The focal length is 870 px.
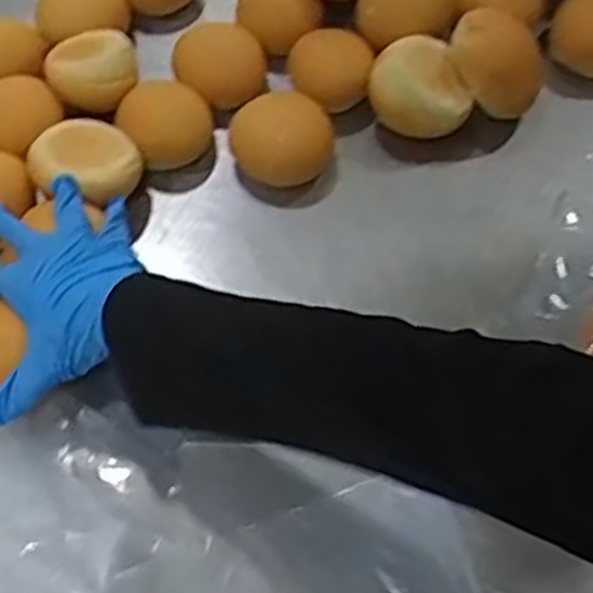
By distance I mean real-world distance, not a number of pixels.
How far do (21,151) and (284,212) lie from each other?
0.705ft

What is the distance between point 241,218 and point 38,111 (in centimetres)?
18.6

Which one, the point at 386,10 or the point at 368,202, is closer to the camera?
the point at 368,202

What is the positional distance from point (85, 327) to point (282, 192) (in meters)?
0.230

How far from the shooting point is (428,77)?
2.322 ft

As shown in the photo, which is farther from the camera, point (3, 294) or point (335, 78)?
point (335, 78)

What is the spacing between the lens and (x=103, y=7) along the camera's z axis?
0.780 m

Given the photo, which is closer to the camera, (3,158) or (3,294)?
(3,294)

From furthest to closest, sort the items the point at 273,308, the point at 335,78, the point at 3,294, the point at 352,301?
the point at 335,78 → the point at 352,301 → the point at 3,294 → the point at 273,308

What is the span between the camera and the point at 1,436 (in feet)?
1.856

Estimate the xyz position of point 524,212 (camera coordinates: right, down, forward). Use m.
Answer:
(0.178, -0.065, 0.694)

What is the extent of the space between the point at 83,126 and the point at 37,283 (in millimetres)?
149

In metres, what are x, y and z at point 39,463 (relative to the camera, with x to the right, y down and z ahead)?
(-0.169, 0.110, 0.560)

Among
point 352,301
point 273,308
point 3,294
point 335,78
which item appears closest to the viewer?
point 273,308

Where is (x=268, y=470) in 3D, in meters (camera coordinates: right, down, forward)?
(-0.019, 0.118, 0.588)

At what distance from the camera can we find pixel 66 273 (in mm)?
588

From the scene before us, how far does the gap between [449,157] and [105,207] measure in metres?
0.280

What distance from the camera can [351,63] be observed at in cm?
75.0

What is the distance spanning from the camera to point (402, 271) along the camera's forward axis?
66.7 cm

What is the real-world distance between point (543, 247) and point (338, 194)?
0.532ft

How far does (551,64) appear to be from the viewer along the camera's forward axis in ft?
2.476

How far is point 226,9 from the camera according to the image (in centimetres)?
89.7

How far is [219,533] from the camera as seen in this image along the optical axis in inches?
21.96
